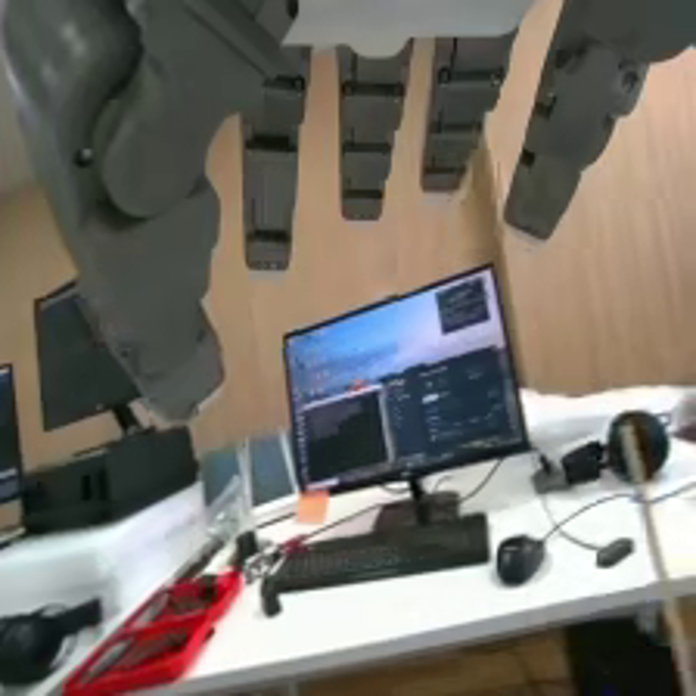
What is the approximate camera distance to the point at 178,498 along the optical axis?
1.201 metres

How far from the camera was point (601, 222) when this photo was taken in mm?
2262

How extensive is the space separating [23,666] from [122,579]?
24.7 cm

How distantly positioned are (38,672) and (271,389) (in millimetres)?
2019

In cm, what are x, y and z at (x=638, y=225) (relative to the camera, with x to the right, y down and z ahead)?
(151.5, -48.5, 223.7)

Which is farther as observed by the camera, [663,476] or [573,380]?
[573,380]

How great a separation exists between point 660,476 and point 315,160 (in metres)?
2.343

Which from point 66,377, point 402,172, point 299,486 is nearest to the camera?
point 299,486

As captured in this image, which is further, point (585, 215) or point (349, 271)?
point (349, 271)

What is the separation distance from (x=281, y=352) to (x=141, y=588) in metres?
1.775

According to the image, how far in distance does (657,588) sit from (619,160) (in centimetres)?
221.7

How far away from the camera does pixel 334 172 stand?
2696 mm

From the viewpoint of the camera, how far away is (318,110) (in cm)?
272.5

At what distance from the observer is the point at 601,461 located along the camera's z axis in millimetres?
899

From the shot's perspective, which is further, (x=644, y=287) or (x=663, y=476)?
(x=644, y=287)

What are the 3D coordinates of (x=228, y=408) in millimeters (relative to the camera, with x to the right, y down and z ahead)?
(-818, 308, 2805)

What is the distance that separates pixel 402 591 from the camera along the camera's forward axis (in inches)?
28.17

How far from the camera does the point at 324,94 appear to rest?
8.925 ft

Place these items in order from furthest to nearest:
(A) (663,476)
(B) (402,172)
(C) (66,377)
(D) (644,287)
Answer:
(B) (402,172) > (D) (644,287) > (C) (66,377) > (A) (663,476)

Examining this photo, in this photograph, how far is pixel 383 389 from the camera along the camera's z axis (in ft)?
3.327

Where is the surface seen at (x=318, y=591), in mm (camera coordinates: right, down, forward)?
(-64, 348, 800)

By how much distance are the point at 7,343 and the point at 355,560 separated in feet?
10.114

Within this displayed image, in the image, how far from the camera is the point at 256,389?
109.02 inches
